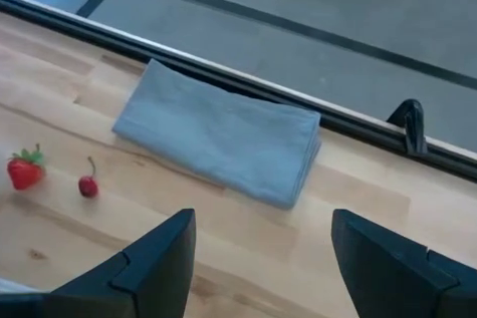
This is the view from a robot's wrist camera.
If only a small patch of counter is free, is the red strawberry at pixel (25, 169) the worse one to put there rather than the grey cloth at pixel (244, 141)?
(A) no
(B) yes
(A) no

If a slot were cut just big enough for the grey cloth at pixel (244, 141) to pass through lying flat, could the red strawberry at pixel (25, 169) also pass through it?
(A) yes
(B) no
(A) yes

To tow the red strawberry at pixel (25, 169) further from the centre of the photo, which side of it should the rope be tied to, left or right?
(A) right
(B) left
(B) left

